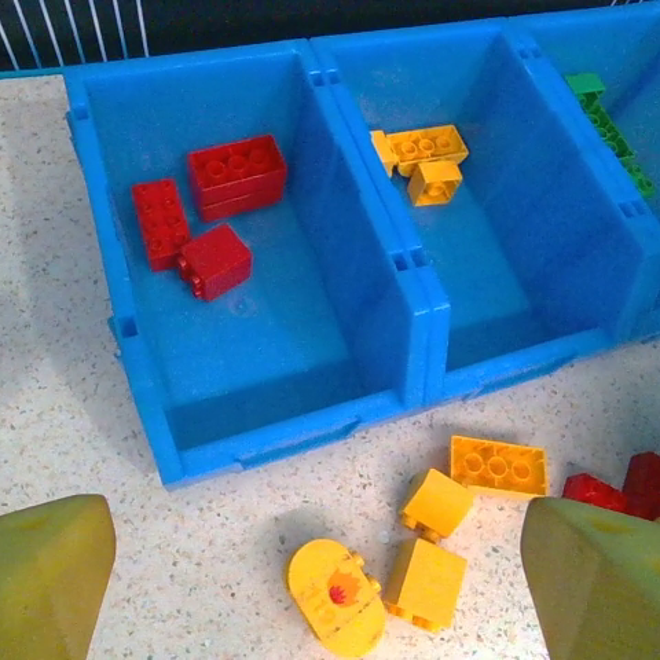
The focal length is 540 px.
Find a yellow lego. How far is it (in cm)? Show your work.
Position in the image: (337, 598)
Edges: (306, 617), (370, 577)
Size in the image = √((370 - 306)² + (617 - 577)²) = 75 px
Physical size ≈ 4.0 cm
Depth = focal length × physical size / size in the image = 540 × 4.0 / 75 = 28.8 cm
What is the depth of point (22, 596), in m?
0.067
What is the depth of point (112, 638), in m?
0.292
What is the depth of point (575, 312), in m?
0.371
